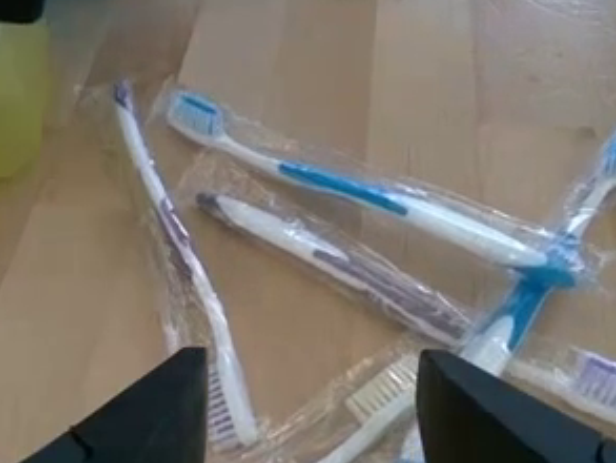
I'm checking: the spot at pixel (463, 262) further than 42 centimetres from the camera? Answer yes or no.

No.

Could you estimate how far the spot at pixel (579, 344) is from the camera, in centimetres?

I'd say 23.5 centimetres.

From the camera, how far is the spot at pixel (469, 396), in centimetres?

It's 8.7 centimetres away.

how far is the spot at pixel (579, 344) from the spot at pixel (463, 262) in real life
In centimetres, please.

Close to 4.8 centimetres.

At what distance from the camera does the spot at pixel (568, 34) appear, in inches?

Around 13.3 inches.

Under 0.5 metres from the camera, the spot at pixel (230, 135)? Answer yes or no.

Yes.

